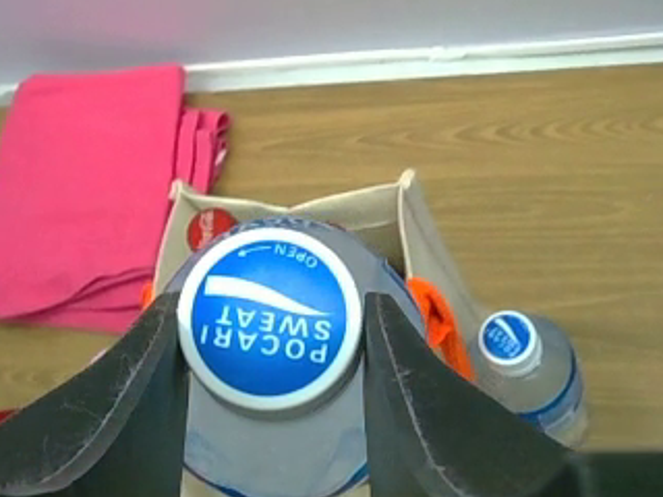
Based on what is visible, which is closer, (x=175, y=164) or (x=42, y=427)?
(x=42, y=427)

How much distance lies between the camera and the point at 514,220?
2.219 ft

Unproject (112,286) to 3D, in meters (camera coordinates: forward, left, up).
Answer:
(0.753, 0.203, -0.035)

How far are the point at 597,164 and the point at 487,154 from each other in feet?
0.303

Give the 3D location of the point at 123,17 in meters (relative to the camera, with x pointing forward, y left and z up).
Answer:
(0.809, 0.212, 0.235)

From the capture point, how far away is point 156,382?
0.109 metres

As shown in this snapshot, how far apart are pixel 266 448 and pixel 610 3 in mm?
638

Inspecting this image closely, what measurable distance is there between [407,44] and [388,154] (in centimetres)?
11.8

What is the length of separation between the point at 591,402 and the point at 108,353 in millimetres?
545

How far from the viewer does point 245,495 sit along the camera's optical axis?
6.14 inches

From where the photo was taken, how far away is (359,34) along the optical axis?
0.777 m

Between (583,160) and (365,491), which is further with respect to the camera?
(583,160)

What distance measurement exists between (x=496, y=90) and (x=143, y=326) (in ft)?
2.137

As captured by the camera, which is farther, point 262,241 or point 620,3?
point 620,3

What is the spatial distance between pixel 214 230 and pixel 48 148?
50.5 cm

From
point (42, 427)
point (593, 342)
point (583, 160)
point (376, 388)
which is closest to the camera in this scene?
point (42, 427)

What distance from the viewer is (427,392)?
0.318 ft

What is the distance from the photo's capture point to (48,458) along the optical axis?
0.077 meters

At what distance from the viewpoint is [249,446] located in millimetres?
146

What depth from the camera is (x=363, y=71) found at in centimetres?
79.3

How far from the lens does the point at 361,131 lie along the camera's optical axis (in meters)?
0.763

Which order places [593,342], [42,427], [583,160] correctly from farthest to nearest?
[583,160]
[593,342]
[42,427]

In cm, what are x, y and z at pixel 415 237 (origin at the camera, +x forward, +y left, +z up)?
(43.3, -4.4, 0.6)
